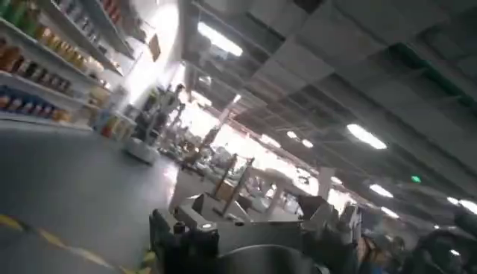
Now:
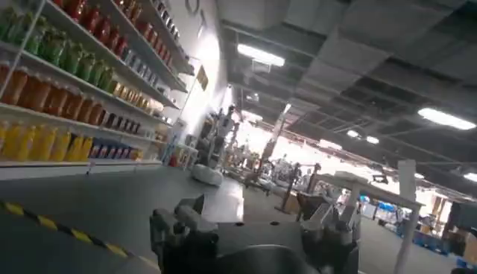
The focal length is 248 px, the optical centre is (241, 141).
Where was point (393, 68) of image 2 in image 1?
[335, 83]
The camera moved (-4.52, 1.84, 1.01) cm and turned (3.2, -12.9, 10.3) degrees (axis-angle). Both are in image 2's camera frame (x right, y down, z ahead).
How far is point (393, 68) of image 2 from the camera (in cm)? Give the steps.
In image 1: (335, 83)
Lens distortion: small
With the camera's turn undone = (335, 83) rotated by (-3.2, 12.9, -10.3) degrees = (391, 69)
Disparity in x = 391 - 393 = -2 px, too small to triangulate
Depth ≈ 460.7 cm
